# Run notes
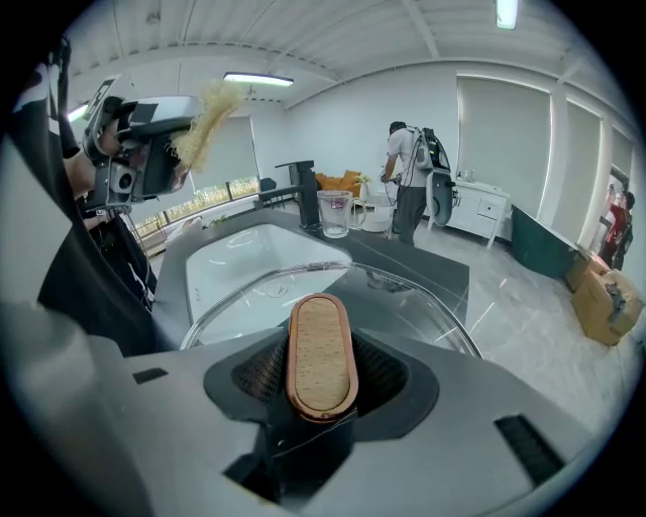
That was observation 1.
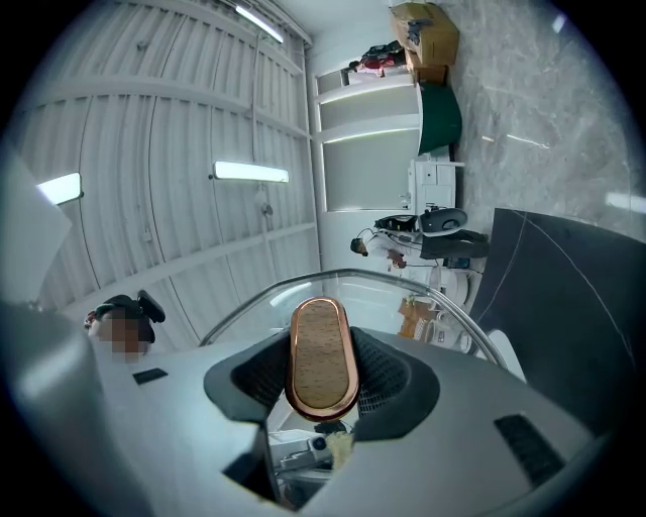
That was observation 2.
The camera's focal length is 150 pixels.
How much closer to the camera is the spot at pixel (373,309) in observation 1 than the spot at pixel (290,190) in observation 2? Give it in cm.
257
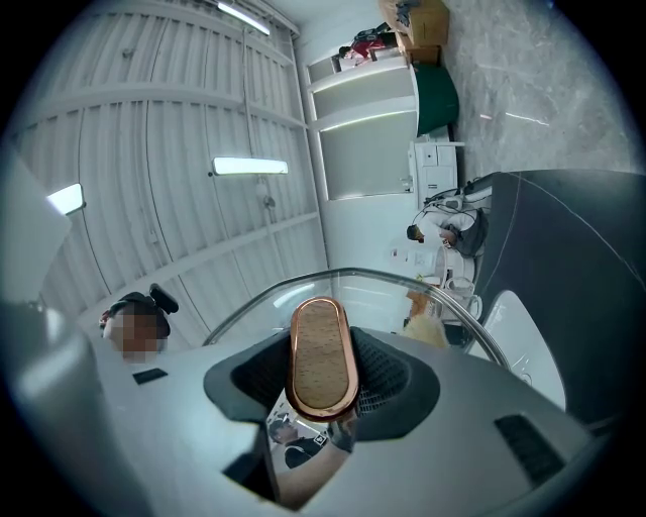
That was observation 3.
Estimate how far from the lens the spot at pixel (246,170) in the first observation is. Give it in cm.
353
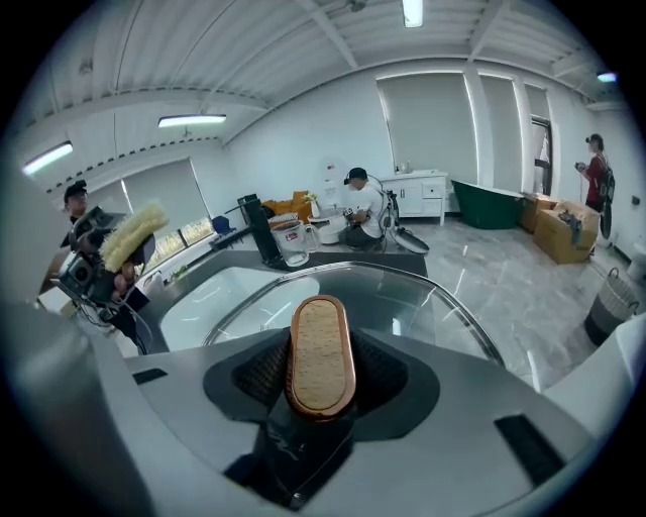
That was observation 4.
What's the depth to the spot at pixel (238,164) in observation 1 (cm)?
333
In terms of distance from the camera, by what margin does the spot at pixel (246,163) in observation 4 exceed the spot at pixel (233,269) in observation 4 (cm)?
286
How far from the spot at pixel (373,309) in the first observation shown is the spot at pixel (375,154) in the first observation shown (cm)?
314
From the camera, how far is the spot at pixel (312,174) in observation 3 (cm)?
295
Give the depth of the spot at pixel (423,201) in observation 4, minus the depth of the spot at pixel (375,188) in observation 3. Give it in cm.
-78
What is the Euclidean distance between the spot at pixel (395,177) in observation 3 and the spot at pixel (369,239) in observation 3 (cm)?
130
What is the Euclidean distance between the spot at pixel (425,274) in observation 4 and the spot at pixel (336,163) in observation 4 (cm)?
278
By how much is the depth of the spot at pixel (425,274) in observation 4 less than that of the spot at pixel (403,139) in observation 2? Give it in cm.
195
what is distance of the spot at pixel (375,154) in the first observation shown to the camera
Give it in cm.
248
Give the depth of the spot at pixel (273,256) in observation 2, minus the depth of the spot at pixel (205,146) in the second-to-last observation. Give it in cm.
119
